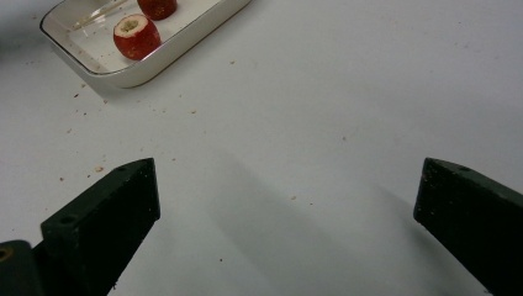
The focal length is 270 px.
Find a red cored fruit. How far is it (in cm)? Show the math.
Position in the image: (135, 33)
Opposite edges: (119, 48), (153, 23)
Apparent size = sqrt((153 - 119)^2 + (48 - 23)^2) = 42 px
Actual size: about 2.9 cm
Distance = focal length * actual size / apparent size = 270 * 2.9 / 42 = 18.6 cm
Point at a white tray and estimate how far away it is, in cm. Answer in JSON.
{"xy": [84, 46], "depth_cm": 22.0}
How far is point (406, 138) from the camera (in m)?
0.123
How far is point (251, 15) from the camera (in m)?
0.201
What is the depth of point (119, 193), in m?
0.070
